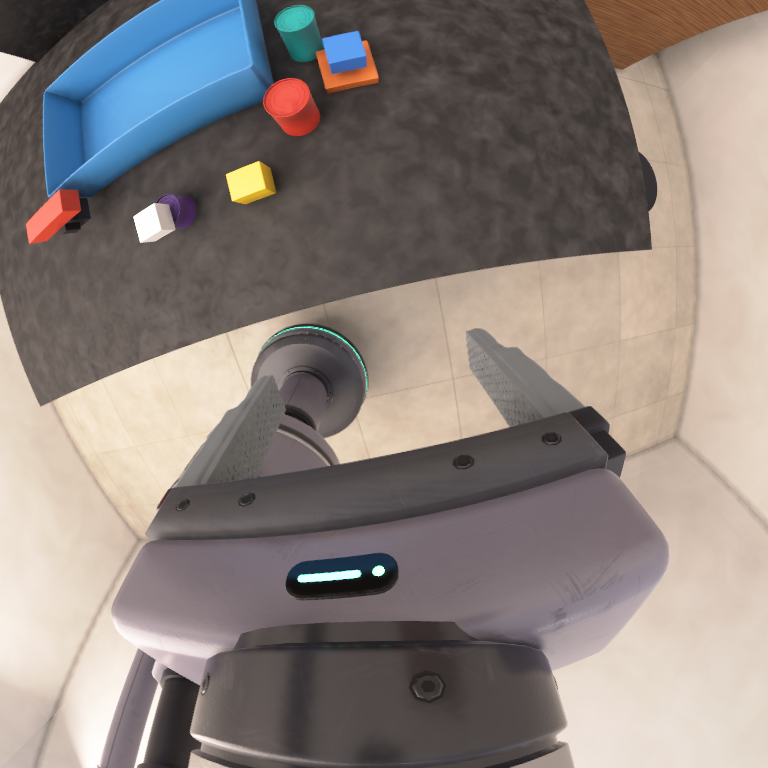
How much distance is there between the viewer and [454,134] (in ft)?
1.464

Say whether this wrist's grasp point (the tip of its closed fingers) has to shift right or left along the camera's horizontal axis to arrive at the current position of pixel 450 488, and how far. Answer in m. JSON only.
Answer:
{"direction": "right", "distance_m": 0.020}

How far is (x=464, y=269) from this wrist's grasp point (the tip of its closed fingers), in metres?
0.436

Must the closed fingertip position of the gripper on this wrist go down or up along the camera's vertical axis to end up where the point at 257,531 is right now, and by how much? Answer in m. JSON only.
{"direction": "down", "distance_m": 0.037}

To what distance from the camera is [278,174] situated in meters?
0.468

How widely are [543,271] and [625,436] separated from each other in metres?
1.160

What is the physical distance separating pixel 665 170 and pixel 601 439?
195.3 cm

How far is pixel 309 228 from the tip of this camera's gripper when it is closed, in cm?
43.1

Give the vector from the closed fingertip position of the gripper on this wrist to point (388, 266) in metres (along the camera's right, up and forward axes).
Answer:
(0.015, 0.194, 0.358)

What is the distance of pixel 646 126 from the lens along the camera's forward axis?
2.943 feet

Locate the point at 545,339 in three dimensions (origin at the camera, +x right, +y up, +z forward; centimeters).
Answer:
(71.9, 19.8, 135.3)

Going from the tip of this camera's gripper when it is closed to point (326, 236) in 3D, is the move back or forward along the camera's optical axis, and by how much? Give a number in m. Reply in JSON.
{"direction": "forward", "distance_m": 0.333}

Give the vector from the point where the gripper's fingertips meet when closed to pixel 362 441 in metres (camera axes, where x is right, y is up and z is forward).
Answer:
(-0.094, -0.276, 1.354)

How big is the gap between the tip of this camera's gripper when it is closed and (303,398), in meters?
0.781

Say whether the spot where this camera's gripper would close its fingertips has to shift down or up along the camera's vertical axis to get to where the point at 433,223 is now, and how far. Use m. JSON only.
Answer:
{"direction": "up", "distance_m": 0.265}

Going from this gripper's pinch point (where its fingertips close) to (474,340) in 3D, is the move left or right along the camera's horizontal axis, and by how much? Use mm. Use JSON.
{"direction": "right", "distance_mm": 52}

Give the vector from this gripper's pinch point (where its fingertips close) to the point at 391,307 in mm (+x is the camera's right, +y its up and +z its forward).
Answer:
(37, 295, 1102)

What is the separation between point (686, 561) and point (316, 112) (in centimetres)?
203.8

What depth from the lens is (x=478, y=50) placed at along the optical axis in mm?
367

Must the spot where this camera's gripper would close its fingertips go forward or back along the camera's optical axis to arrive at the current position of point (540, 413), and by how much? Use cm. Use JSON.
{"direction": "back", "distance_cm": 9.1}
